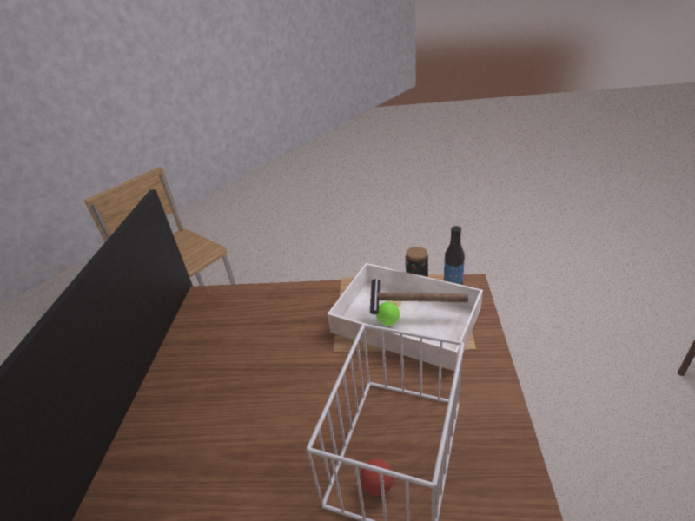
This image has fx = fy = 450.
the bottle near 454,258 to the hammer near 409,297 dist	0.18m
the bottle near 454,258 distance to camera	1.35m
straight-line distance the spot at pixel 413,328 to the jar near 417,261	0.21m
the hammer near 409,297 depth	1.32m
